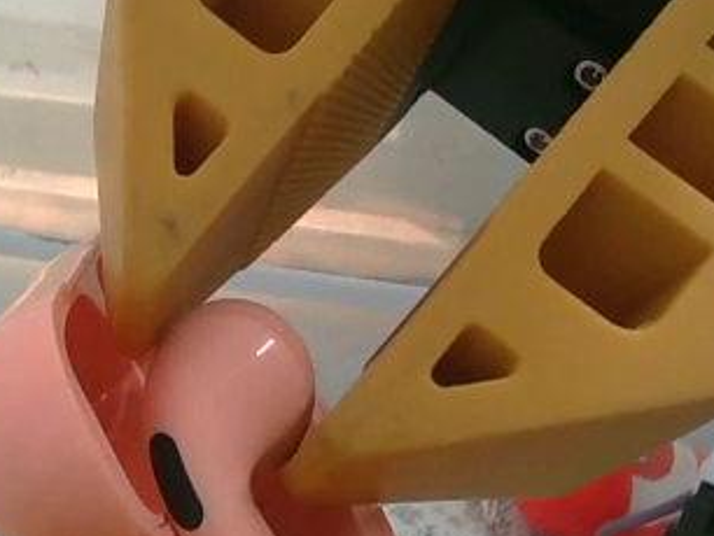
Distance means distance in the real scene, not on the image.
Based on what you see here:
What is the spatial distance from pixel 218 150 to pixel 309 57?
1.1 cm

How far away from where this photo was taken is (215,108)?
2.87 inches

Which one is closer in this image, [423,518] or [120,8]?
[120,8]

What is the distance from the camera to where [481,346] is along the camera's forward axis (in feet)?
0.237

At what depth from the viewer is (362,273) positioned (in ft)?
2.708

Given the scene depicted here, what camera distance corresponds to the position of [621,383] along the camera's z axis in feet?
0.232

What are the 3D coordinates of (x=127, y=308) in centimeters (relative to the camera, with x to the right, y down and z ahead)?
(-1.9, 0.3, 7.3)

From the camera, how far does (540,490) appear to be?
0.087 metres

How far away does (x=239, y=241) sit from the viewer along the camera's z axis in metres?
0.083

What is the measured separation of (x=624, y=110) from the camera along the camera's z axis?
0.075 meters

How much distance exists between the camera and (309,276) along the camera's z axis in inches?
32.20

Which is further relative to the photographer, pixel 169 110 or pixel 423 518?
pixel 423 518

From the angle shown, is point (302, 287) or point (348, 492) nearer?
point (348, 492)

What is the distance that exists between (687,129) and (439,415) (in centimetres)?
3.3

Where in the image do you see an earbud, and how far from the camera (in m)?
(222, 395), 0.071 m

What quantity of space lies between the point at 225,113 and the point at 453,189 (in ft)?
2.412

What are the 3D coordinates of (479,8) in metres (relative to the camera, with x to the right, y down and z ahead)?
(0.017, -0.036, 0.130)

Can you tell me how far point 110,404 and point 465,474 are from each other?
0.098ft
